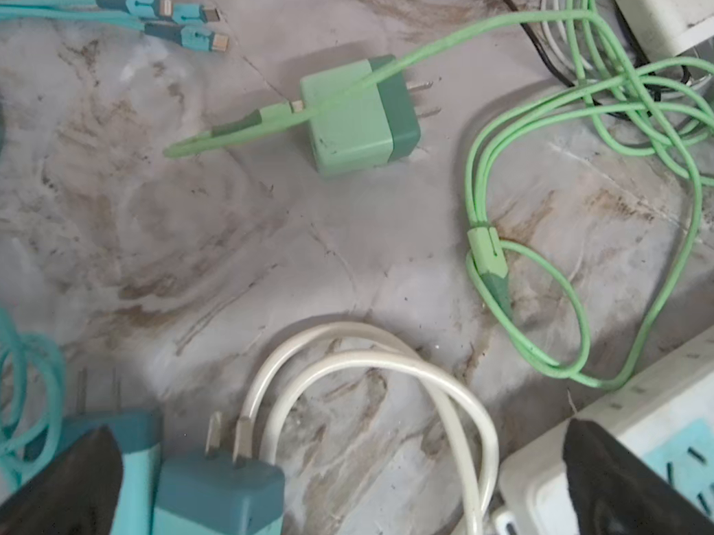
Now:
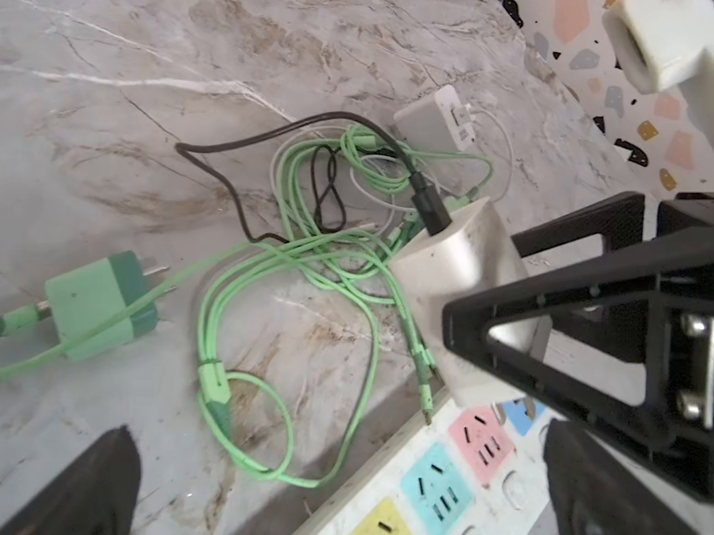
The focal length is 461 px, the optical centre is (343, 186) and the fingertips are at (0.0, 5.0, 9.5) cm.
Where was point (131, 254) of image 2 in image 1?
[395, 62]
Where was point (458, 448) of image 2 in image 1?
out of view
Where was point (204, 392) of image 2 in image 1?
[478, 259]
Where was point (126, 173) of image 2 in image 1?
out of view
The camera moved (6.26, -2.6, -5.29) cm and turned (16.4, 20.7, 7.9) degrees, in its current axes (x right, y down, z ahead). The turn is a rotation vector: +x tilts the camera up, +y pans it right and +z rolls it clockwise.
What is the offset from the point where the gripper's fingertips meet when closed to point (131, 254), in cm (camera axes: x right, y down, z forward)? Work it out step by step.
Match in image 1: (395, 62)
Lens distortion: small
Corrected for the turn = (395, 62) rotated by (-16.4, -20.7, -7.9) degrees = (218, 202)
Parallax in x = 218 - 131 = 87 px
Pixels from centre = 218 - 343 = -125 px
Depth = (focal length * move right - pixels from centre * move ahead) / parallax = (461 * 6.26 - (-125) * (-5.29)) / 87 = (2885.86 - 661.25) / 87 = 2224.61 / 87 = 25.6 cm
Right of the camera ~ -11.8 cm
Down from the camera ~ 3.5 cm
From the fingertips = (right, down, depth) - fingertips = (-11.8, 3.5, 25.6) - (0.0, 5.0, 9.5) = (-11.8, -1.5, 16.1) cm
Would the fingertips close on that exact spot? no
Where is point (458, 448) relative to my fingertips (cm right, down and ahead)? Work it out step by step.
Match in image 1: out of view, so can't triangulate
Depth by eye ~ 26.4 cm
Right of the camera ~ 6.6 cm
Down from the camera ~ 14.1 cm
From the fingertips = (right, down, depth) - fingertips = (6.6, 14.1, 26.4) - (0.0, 5.0, 9.5) = (6.6, 9.1, 16.9) cm
Would the fingertips close on that exact spot? no
